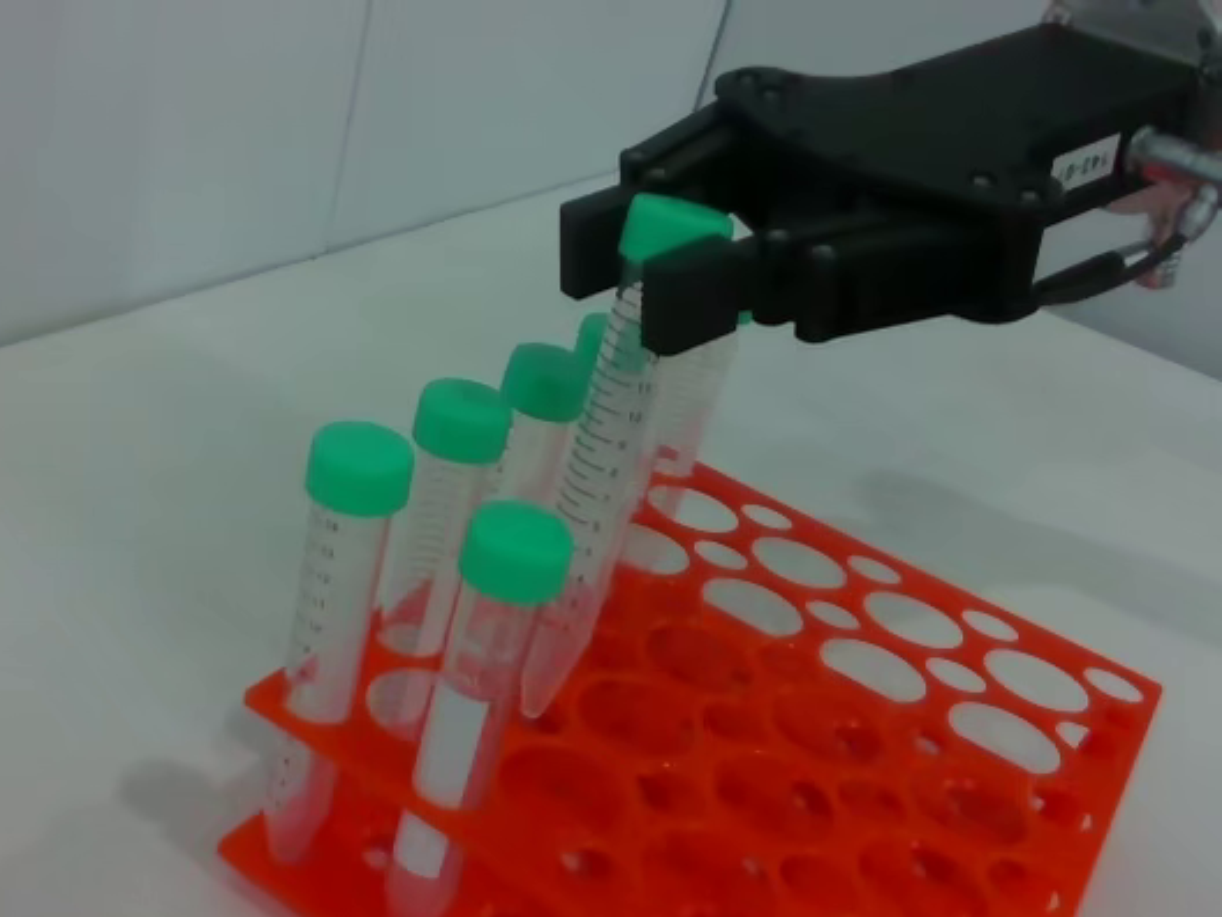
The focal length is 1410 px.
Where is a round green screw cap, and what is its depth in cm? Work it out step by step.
Position in the image: (359, 464)
Edges: (308, 460), (410, 477)
Size in pixels = sqrt((410 - 308)**2 + (477 - 460)**2) = 103 px
Physical size ~ 1.9 cm
Distance = focal length * physical size / size in pixels = 1410 * 1.9 / 103 = 26.0 cm
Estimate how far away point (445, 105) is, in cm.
68.9
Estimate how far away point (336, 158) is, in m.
0.629
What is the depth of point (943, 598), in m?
0.427
